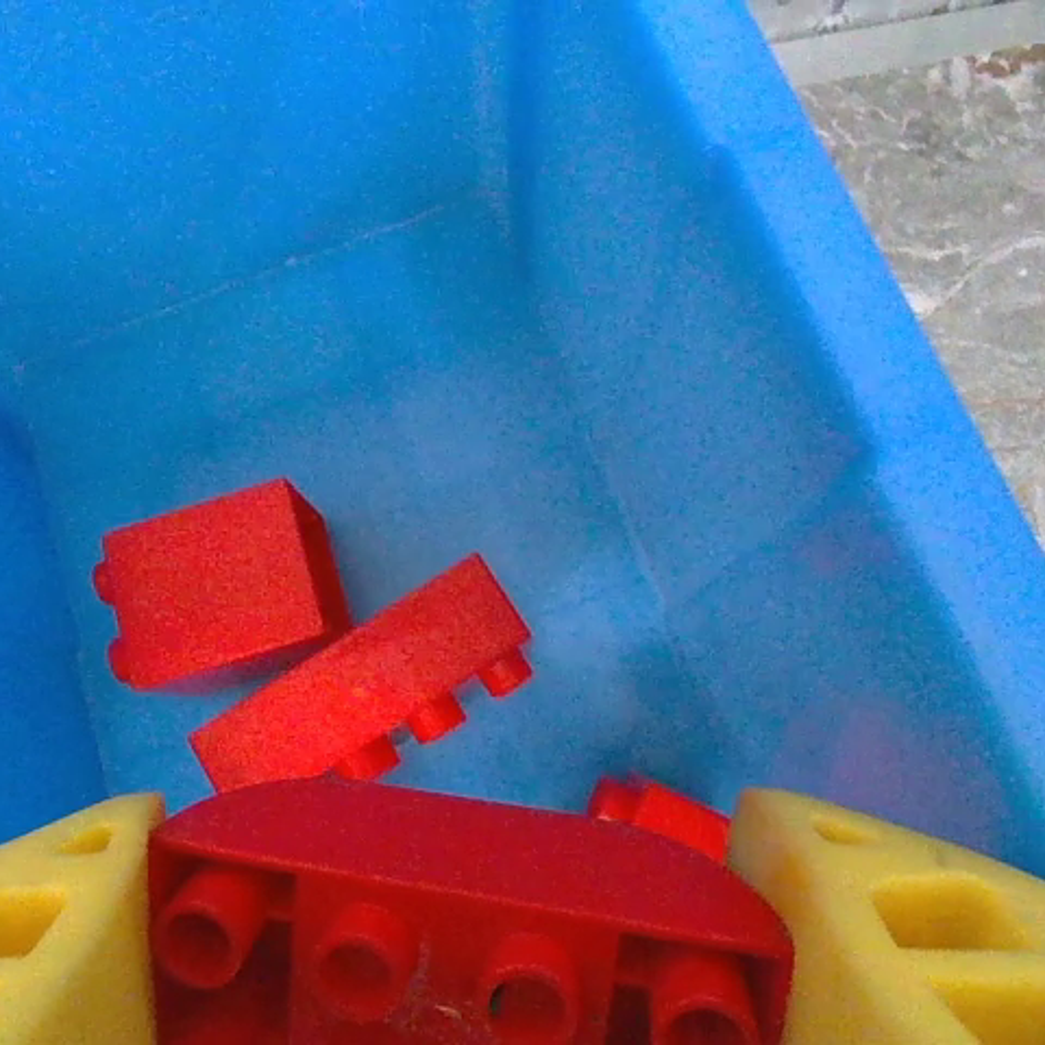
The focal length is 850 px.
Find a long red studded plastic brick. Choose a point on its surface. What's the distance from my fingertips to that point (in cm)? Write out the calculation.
Where the fingertips would meet: pixel (456, 845), depth ~ 9.3 cm
Long red studded plastic brick: pixel (466, 871), depth ~ 7.1 cm
Ahead = object depth - fingertip depth = 7.1 - 9.3 = -2.2 cm
Right of the fingertips ~ 0.1 cm
Down from the fingertips ~ -0.6 cm
Total distance = sqrt(ahead**2 + right**2 + down**2) = sqrt((-2.2)**2 + 0.1**2 + (-0.6)**2) = 2.3 cm
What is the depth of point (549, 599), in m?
0.185
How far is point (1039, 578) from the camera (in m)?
0.076
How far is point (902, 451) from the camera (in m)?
0.080
